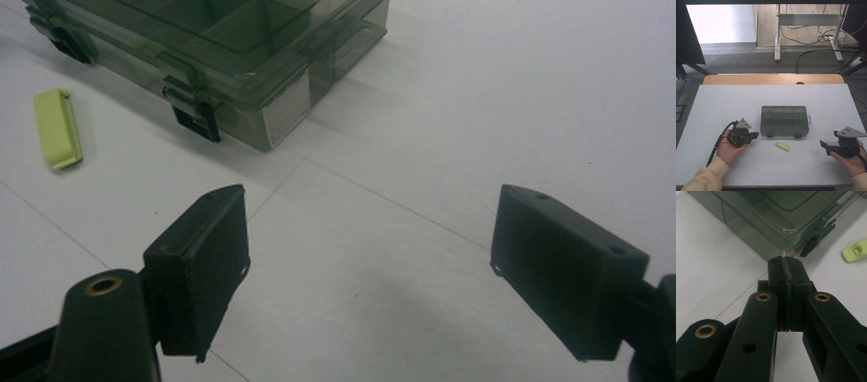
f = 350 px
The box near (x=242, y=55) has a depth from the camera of 0.148 m.
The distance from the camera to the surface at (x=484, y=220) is 0.156 m.
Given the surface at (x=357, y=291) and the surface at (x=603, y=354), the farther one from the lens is the surface at (x=357, y=291).
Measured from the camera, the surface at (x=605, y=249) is 0.063 m away.
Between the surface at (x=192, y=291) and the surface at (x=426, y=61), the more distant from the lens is the surface at (x=426, y=61).
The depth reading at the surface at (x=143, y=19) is 0.166 m.
